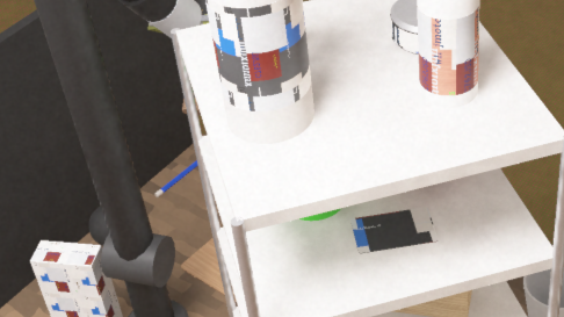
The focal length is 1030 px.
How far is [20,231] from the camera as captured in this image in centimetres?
166.8

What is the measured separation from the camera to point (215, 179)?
120.8 centimetres

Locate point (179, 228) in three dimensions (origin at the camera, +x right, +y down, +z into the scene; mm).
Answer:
(-163, 110, 1635)

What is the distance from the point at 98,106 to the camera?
116.2cm

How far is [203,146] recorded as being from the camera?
1.256 metres

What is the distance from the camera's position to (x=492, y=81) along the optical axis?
1.036 metres

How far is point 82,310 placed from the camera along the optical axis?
1403 mm

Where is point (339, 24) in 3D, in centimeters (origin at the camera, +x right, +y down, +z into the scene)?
(6.4, -14.8, 114.4)

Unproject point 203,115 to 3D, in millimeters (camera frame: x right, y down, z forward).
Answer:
(-79, -44, 1044)

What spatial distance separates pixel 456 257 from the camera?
107.4 centimetres

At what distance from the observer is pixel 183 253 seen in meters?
1.590

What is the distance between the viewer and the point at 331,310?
1.037 meters
